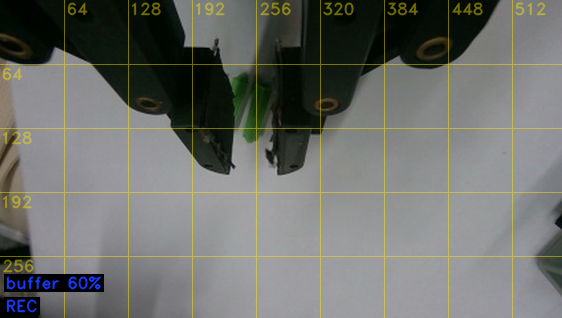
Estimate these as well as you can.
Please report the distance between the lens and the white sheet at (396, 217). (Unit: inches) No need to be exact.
5 inches.

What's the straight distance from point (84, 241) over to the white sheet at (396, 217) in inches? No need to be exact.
7 inches.

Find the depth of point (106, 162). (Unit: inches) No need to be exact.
6 inches.

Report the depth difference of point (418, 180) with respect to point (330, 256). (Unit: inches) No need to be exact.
-1 inch.

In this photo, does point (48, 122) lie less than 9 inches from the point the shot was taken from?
Yep.

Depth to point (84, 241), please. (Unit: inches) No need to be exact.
7 inches.

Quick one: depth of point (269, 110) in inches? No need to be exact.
5 inches.

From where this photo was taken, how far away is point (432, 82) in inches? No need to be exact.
4 inches.

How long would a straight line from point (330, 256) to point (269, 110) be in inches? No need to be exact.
3 inches.

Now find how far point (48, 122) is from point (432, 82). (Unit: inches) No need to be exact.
7 inches.

